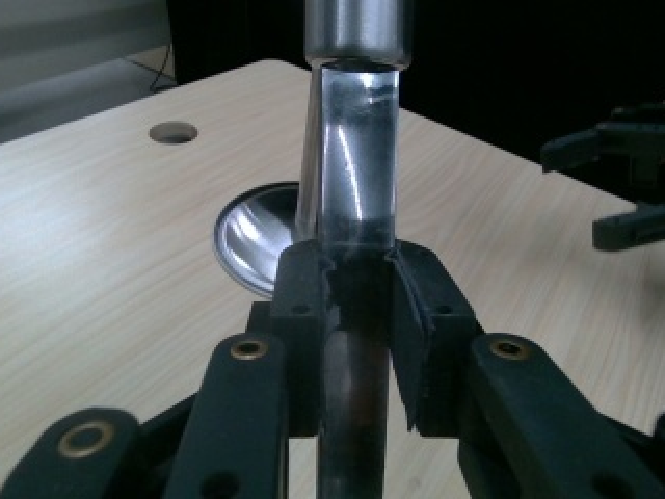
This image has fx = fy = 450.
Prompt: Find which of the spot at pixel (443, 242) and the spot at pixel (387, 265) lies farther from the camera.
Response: the spot at pixel (443, 242)

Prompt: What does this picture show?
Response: A black robot gripper holds a shiny metal object above a light wooden table, with a round metal dish or bowl behind it and part of another black gripper at the right.

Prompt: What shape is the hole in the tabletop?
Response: The hole in the tabletop is round.

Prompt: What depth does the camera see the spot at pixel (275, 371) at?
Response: approximately 66 mm

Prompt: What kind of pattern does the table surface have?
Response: Light wood grain

